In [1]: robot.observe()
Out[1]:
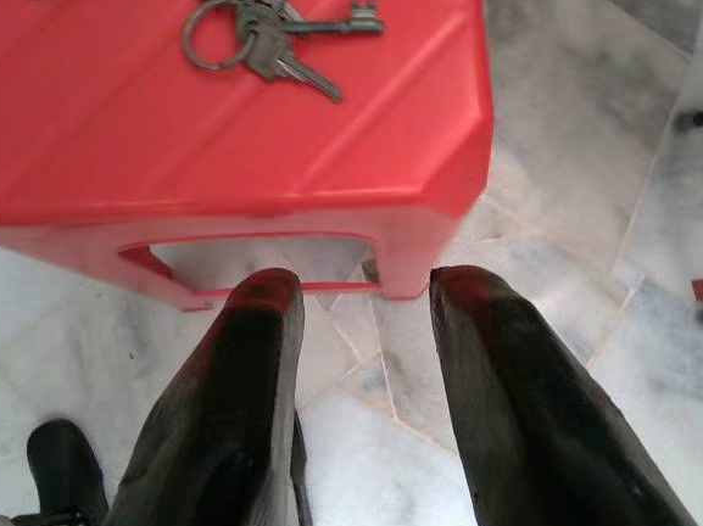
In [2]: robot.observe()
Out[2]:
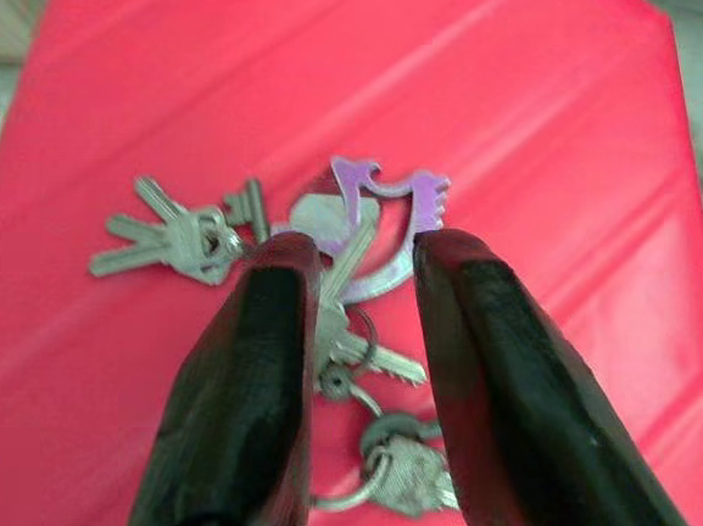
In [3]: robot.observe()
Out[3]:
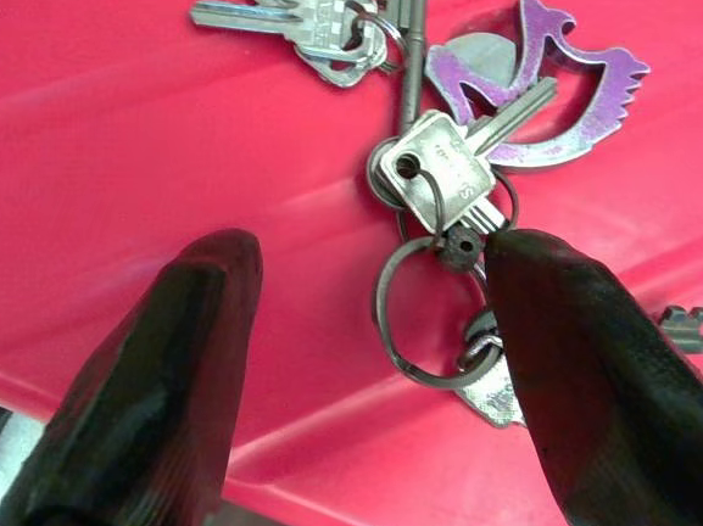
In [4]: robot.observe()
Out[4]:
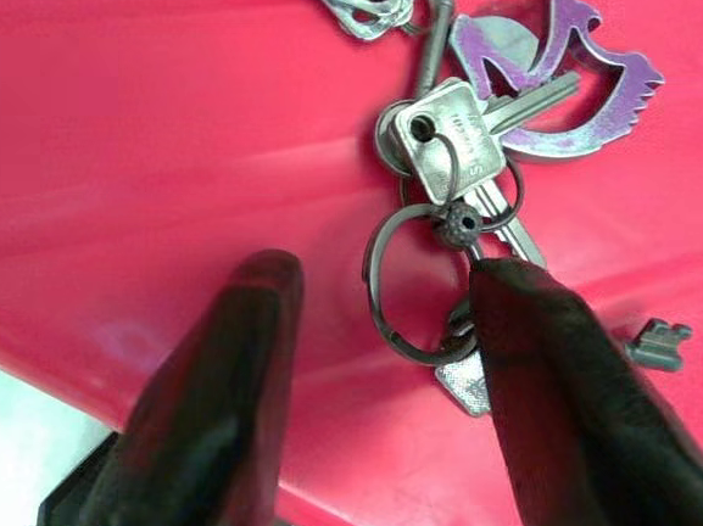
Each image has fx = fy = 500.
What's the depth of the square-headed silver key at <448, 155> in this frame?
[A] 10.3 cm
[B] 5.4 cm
A
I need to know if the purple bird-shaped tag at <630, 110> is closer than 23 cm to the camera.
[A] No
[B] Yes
B
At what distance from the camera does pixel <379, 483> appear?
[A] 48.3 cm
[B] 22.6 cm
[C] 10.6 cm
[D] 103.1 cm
C
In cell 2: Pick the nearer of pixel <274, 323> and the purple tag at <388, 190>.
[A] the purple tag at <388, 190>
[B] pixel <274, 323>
B
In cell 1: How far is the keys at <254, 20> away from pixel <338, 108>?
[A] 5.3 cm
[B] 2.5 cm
A
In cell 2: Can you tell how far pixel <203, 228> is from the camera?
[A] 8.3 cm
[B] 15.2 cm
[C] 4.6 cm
B
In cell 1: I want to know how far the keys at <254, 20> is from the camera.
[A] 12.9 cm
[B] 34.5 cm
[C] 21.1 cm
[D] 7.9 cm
C
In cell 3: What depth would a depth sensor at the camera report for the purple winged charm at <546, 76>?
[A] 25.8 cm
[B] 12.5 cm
B
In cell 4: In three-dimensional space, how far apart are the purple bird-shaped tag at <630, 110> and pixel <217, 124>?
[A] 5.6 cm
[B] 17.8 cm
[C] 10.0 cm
C
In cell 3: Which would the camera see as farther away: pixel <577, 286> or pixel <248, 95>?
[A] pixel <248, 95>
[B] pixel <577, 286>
A
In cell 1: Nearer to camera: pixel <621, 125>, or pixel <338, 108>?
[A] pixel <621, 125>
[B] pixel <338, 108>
B
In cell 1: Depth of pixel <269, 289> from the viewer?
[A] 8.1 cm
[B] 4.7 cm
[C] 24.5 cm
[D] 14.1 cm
A
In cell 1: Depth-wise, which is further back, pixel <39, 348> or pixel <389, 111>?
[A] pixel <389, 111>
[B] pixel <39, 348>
B
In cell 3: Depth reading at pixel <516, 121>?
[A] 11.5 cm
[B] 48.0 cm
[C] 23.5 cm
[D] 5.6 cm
A
